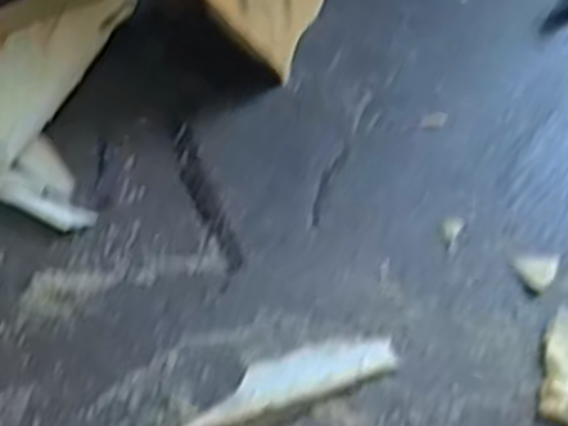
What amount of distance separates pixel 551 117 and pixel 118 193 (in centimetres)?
38.1

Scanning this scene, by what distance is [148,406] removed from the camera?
0.639 metres

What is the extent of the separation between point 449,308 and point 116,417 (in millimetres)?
258

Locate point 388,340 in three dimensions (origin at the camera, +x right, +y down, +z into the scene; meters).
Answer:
(0.074, 0.091, 0.693)

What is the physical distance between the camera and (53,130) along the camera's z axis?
29.33 inches

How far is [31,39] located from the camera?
748 millimetres

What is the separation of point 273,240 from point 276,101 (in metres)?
0.138

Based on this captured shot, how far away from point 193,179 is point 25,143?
0.135m

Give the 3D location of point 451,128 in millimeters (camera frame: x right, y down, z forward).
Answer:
(140, -72, 821)

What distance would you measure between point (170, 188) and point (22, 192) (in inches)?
4.51

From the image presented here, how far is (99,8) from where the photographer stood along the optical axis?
2.511ft

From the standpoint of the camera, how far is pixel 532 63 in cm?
87.5

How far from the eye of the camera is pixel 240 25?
741 mm

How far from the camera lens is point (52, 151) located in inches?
29.08

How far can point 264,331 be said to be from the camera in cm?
68.1

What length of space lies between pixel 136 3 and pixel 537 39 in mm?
370

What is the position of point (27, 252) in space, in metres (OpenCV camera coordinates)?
(-0.190, 0.030, 0.687)

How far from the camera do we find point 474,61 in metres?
0.869
